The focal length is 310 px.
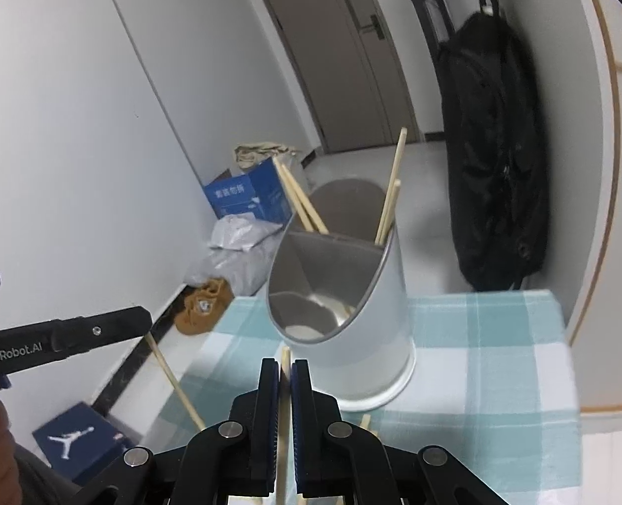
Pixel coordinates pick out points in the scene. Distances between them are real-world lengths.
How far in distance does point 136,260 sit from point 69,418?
65.8 centimetres

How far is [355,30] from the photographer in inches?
73.78

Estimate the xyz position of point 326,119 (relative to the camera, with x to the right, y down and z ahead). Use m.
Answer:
(0.147, -1.135, 2.431)

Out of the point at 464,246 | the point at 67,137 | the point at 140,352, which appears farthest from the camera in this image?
the point at 140,352

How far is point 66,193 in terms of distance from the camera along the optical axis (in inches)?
31.94

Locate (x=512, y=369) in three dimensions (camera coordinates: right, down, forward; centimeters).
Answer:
(19.3, 10.2, 22.8)

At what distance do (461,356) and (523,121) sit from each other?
1.013ft

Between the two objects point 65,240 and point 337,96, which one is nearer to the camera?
point 65,240

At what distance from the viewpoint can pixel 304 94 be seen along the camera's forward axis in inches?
91.38

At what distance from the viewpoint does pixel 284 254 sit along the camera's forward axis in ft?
0.885

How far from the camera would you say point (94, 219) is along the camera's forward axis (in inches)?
35.93

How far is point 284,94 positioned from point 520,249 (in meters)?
2.303

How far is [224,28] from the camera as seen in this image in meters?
1.589

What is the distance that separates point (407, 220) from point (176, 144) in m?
1.109

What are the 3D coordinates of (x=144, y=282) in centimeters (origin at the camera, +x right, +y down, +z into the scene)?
(-66.6, 10.8, 109.6)

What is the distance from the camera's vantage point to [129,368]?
96.7 centimetres

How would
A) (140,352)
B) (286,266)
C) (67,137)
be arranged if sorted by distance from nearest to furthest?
(286,266) < (67,137) < (140,352)

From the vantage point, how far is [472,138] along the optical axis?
1.148 ft

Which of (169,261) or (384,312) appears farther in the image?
(169,261)

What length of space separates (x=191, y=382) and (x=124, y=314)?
0.740 ft

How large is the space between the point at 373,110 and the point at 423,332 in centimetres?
234.2

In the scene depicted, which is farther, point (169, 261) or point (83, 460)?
point (169, 261)

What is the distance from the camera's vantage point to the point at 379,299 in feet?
0.641
